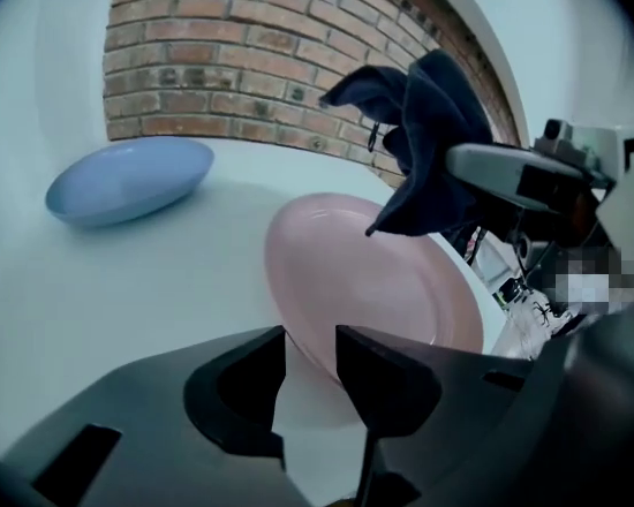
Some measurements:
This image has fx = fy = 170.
> Give a pixel on the cloth, and its distance along the optical axis in m.
(x=423, y=142), 0.082 meters
> Locate the pink plate and estimate the distance from the camera (m).
(x=395, y=285), 0.197 meters
